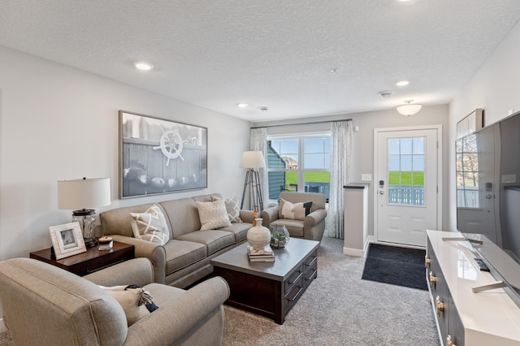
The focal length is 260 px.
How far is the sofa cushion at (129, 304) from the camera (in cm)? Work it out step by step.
Opposite edges: (98, 285), (129, 326)
Physical size ≈ 26.4 cm
Size in pixels = √((129 - 98)² + (326 - 285)²) = 51 px
Distance = focal length · physical size / size in pixels = 260 · 26.4 / 51 = 134.6 cm
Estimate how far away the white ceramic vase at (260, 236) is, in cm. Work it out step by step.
Opposite edges: (258, 217), (258, 250)
Physical size ≈ 32.8 cm
Size in pixels = 250 - 217 = 33 px
Distance = focal length · physical size / size in pixels = 260 · 32.8 / 33 = 258.4 cm
